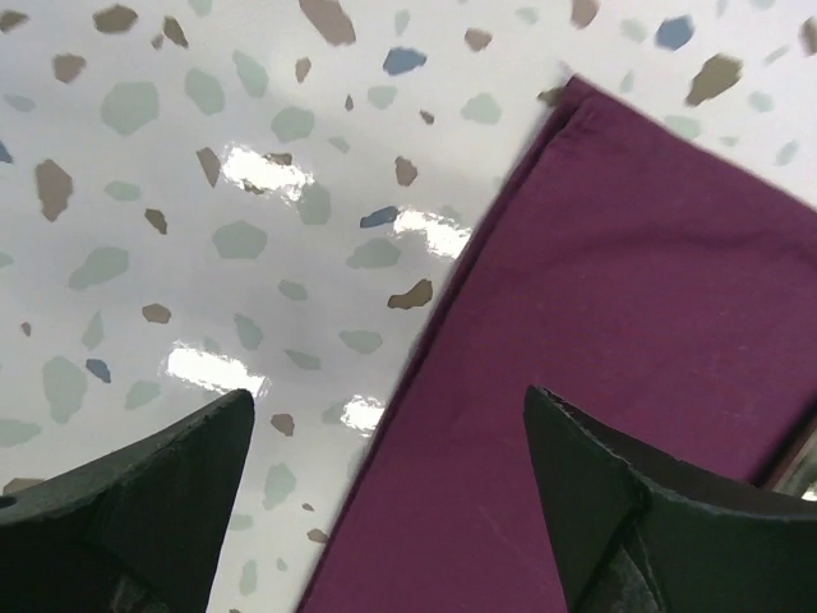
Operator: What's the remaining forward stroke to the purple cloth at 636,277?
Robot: 72mm
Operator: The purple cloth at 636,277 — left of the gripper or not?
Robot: No
